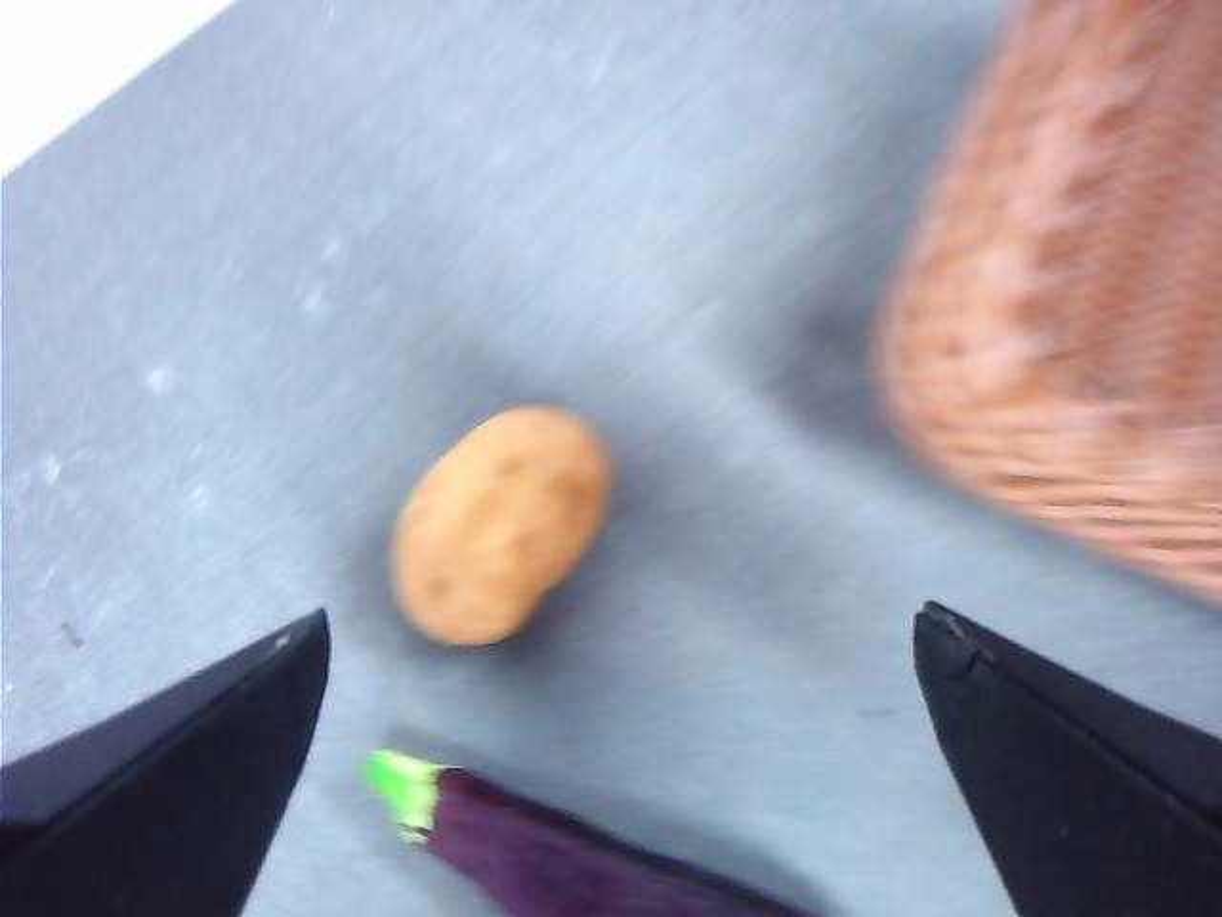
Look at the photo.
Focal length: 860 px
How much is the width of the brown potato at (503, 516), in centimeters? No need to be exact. 6 cm
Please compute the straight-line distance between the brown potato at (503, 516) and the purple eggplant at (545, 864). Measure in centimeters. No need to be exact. 11 cm
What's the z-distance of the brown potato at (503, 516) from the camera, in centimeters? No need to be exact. 30 cm
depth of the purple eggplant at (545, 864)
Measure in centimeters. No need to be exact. 27 cm
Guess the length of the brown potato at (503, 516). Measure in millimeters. 95 mm
